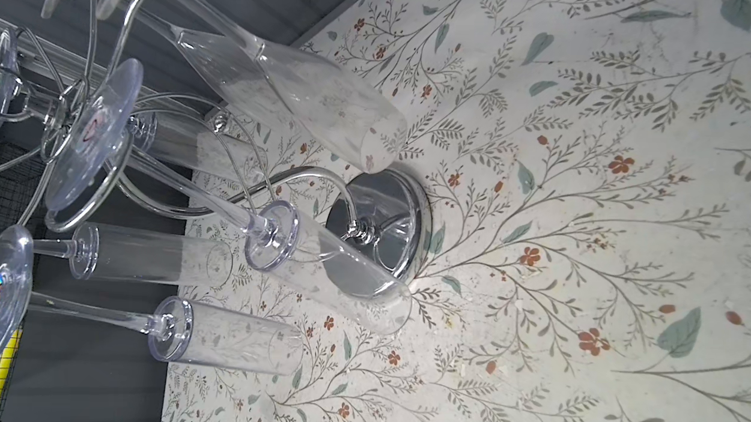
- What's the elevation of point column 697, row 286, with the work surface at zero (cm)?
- 0.0 cm
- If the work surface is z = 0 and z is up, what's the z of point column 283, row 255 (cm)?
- 21.3 cm
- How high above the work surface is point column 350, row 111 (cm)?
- 16.8 cm
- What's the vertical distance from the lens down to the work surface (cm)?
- 35.5 cm
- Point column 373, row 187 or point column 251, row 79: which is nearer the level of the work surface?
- Point column 373, row 187
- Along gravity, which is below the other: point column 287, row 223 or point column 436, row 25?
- Point column 436, row 25
